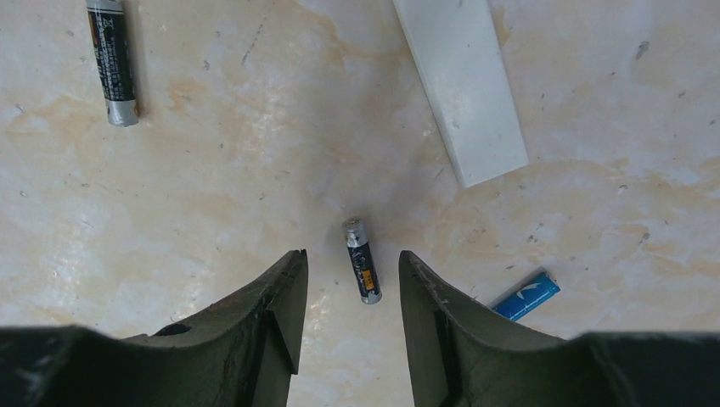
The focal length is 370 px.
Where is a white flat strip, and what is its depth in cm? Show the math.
Pixel: (463, 85)
Opposite edges: (426, 95), (503, 67)
Size in pixels = sqrt((503 - 426)**2 + (95 - 67)**2) = 82 px
Physical size ~ 2.9 cm
Distance from the camera = focal length * physical size / size in pixels = 370 * 2.9 / 82 = 13.1 cm
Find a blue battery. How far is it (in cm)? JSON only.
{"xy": [526, 297], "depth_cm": 17.4}
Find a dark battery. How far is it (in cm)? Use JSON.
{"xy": [362, 261], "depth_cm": 16.2}
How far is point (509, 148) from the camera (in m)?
0.144
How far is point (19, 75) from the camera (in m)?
0.136
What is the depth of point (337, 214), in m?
0.162
